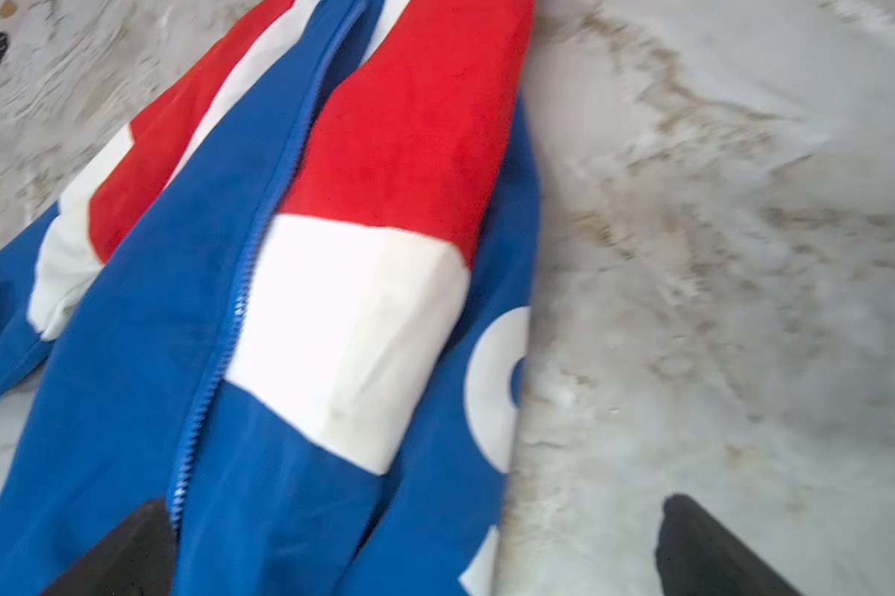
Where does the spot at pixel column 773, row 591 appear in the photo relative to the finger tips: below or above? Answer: The spot at pixel column 773, row 591 appears below the finger tips in the photo.
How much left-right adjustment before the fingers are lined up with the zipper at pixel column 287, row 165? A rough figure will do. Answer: That's 6 centimeters left.
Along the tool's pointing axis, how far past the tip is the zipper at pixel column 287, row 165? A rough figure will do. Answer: Close to 18 centimeters.
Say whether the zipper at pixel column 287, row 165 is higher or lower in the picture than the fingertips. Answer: The zipper at pixel column 287, row 165 is higher in the picture.
